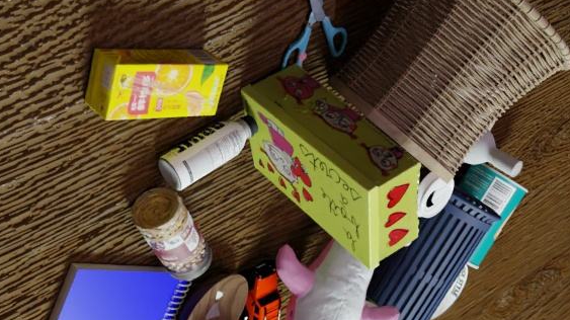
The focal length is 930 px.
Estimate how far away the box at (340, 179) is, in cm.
100.5
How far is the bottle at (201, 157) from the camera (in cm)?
99.7
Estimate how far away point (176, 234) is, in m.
0.99
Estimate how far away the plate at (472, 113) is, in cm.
134.8
